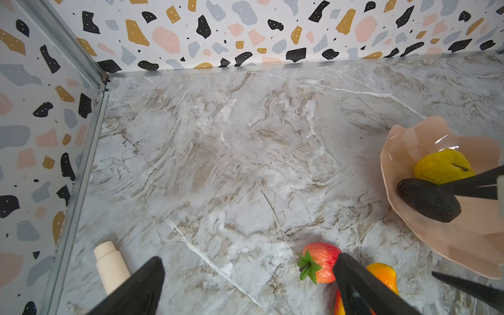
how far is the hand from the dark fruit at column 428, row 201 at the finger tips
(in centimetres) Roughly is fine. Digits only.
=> 37
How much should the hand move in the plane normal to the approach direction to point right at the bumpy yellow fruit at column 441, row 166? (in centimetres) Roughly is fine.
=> right 33; down 5
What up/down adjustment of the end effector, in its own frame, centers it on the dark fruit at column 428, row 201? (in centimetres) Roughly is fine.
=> down 10
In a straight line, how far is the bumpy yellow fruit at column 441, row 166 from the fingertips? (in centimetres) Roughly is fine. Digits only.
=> 39
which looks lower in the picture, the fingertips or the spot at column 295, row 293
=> the spot at column 295, row 293
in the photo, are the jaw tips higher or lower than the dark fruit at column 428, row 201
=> lower
